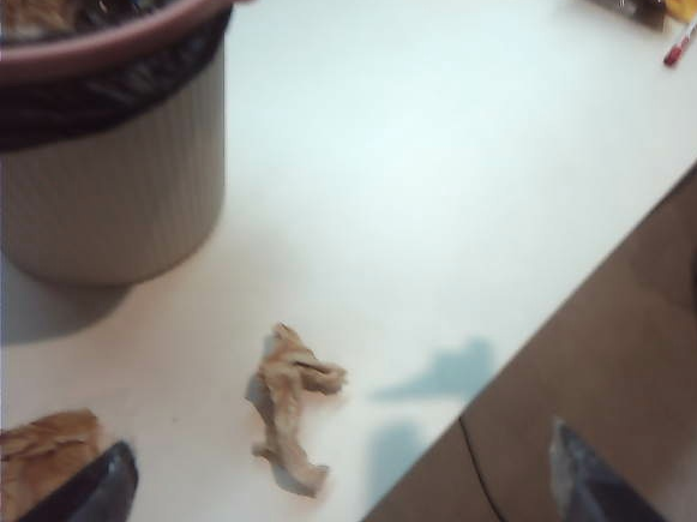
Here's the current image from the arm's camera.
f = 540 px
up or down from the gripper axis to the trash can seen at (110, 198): down
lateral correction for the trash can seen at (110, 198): left
